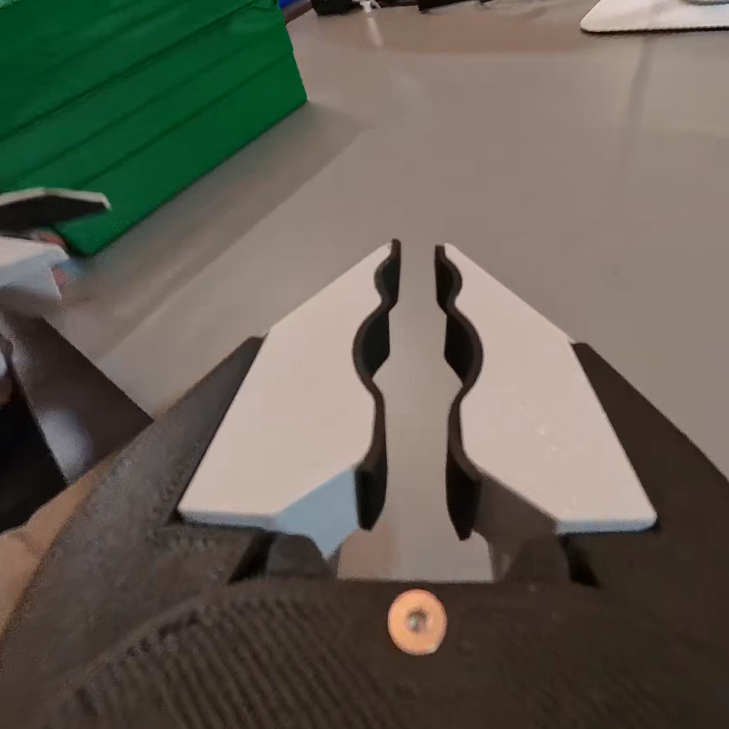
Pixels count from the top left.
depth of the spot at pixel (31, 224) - 23 cm.
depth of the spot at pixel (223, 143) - 45 cm.
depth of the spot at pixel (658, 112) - 28 cm.
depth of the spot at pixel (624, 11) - 38 cm.
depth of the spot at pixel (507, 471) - 7 cm.
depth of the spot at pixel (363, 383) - 9 cm.
